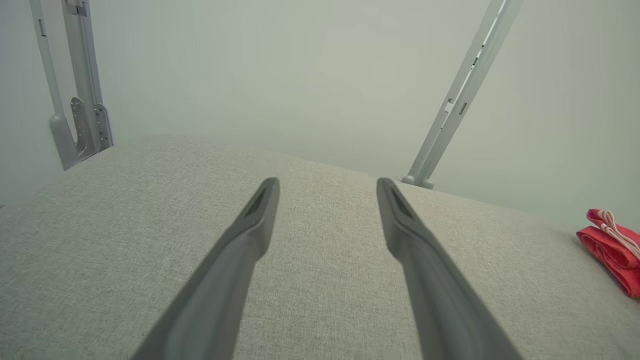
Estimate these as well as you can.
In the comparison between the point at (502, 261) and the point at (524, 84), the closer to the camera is the point at (502, 261).
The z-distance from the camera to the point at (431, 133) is 71.6 cm.
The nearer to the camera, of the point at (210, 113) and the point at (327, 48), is the point at (327, 48).
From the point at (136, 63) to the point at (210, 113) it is 23.0 cm.
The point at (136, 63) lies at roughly 64.7 cm from the camera.
